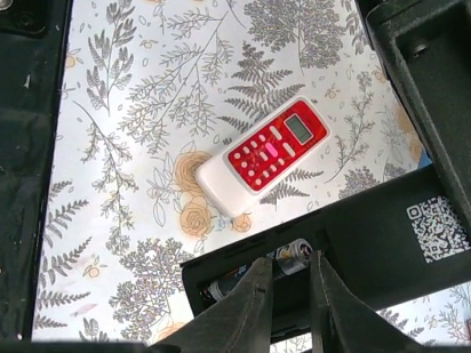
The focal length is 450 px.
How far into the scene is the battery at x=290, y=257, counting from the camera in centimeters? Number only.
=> 14.9
